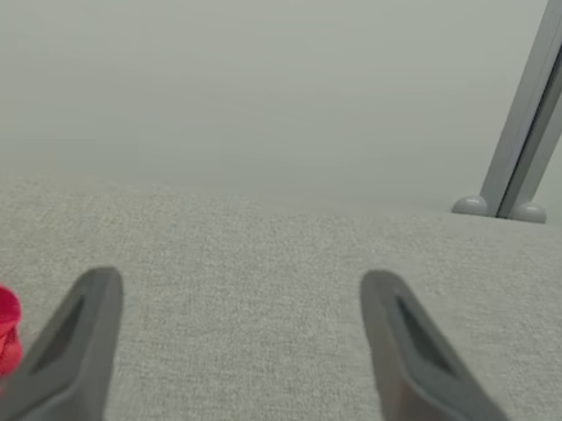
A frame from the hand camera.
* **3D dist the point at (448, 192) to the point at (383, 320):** 676 mm.
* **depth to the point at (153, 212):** 385 mm.
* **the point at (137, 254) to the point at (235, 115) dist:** 386 mm.
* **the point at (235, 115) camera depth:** 699 mm.
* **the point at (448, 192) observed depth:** 743 mm.
